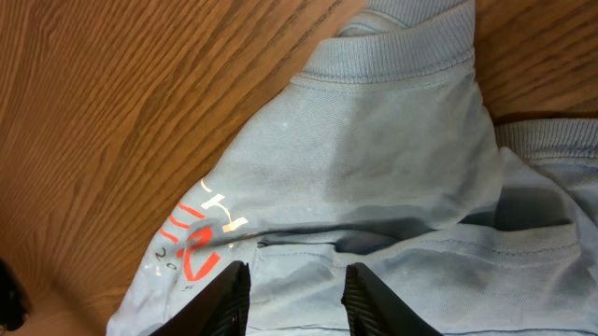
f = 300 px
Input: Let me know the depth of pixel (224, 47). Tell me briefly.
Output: Estimated at 17.0 centimeters.
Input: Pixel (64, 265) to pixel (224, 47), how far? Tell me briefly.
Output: Just about 43.7 centimeters.
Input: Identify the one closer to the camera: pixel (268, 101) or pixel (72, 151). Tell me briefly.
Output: It looks like pixel (268, 101) is nearer.
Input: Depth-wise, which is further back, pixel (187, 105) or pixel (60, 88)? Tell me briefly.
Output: It would be pixel (60, 88).
